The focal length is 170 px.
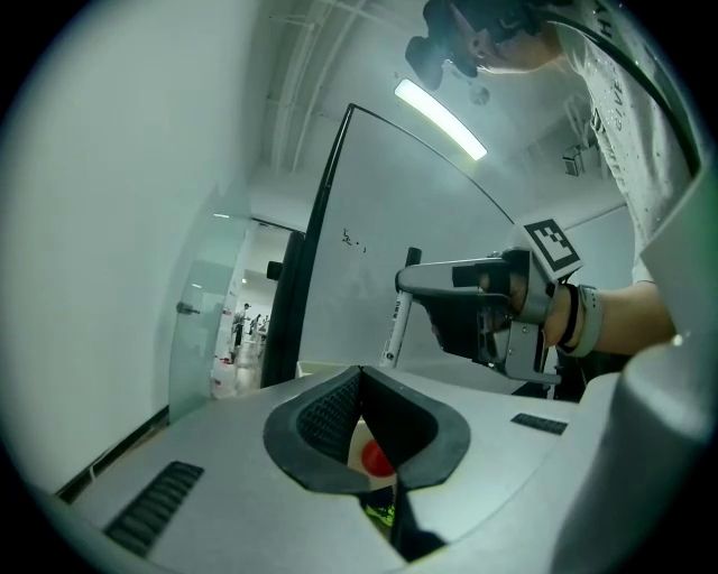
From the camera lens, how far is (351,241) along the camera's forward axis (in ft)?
0.911

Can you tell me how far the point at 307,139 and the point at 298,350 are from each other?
2.989 meters

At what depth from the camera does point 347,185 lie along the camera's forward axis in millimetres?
306

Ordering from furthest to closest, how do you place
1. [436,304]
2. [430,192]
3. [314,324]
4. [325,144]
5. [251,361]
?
[251,361] → [325,144] → [430,192] → [314,324] → [436,304]

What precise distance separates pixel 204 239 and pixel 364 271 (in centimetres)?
172.1

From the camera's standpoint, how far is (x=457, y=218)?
459mm

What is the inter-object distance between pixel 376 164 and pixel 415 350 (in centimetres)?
42.6

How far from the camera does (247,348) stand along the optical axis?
7.776ft

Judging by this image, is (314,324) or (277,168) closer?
(314,324)

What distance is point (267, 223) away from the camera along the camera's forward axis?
2162mm

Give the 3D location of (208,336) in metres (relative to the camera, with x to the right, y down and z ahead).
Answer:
(-1.586, 0.548, 1.389)

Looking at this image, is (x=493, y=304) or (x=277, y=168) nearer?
(x=493, y=304)

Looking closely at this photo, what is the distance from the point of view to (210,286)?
1.394 meters

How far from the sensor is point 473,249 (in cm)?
45.5

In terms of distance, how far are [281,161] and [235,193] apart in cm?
110.8

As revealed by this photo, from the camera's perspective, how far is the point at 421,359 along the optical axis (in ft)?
0.921

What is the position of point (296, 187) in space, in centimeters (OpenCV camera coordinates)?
(-100.6, -158.0, 242.8)
